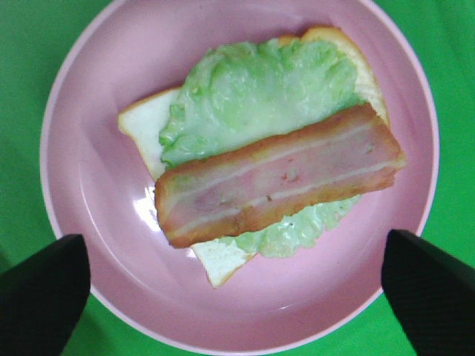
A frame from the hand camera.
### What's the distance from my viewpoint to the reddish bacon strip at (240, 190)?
19.2 centimetres

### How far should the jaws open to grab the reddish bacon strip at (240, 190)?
4.3 centimetres

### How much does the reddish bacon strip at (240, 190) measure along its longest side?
13.2 centimetres

